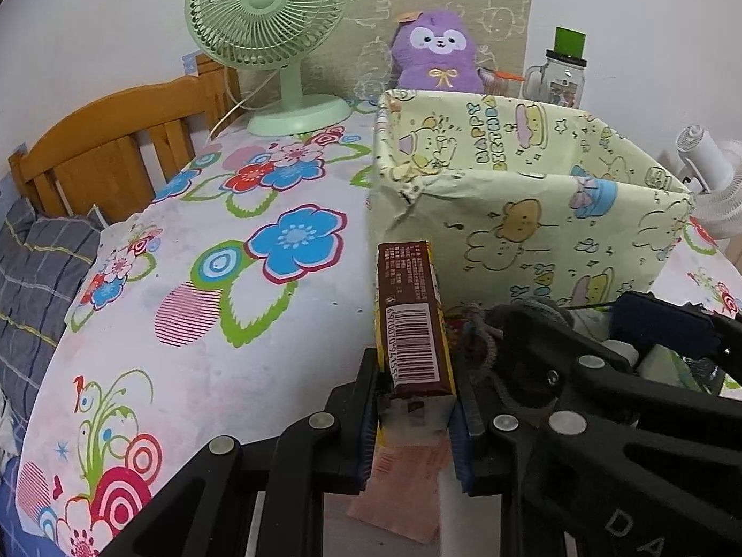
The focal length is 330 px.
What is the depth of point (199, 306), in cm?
19.7
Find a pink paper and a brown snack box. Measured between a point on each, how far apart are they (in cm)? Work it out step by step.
Pink paper: at (401, 494), depth ≈ 11.9 cm
Brown snack box: at (412, 323), depth ≈ 10.2 cm
Difference in the image plane ≈ 8.0 cm
Depth difference = 11.9 - 10.2 = 1.7 cm
Straight-line distance = sqrt(difference in the image plane^2 + depth difference^2) = sqrt(8.0^2 + 1.7^2) = 8.2 cm
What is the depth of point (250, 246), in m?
0.243
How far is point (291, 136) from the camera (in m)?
0.419
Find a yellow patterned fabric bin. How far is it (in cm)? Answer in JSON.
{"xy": [513, 221], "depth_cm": 14.1}
